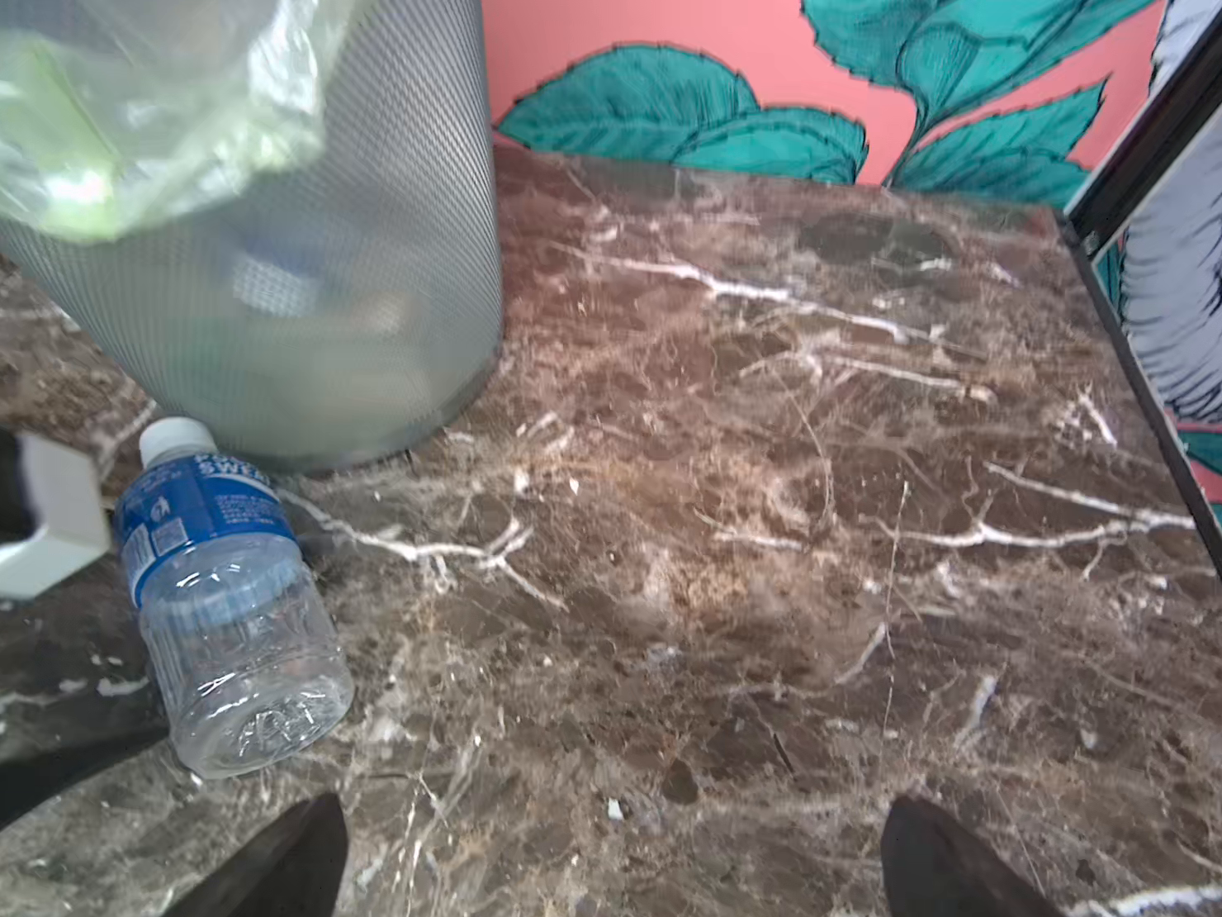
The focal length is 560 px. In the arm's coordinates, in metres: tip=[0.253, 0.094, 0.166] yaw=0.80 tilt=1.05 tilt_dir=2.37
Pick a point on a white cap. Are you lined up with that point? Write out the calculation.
White cap: pixel (174, 440)
Spot straight below the gripper: (601, 874)
Error right in the picture ~ -0.197 m
Error up in the picture ~ 0.160 m
Picture right, in the arm's axes = (cos(yaw), sin(yaw)) = (cos(0.80), sin(0.80)) = (0.697, 0.717)
Picture up, in the arm's axes = (-sin(yaw), cos(yaw)) = (-0.717, 0.697)
Move = error right * picture right + error up * picture up = -0.197 * (0.697, 0.717) + 0.160 * (-0.717, 0.697) = (-0.252, -0.030) m
New position = tip + move = (0.253, 0.094) + (-0.252, -0.030) = (0.001, 0.064) m
Length of the move = sqrt((-0.252)**2 + (-0.030)**2) = 0.254 m
Lined up (within 0.02 m)? 0.254 >= 0.02, so no
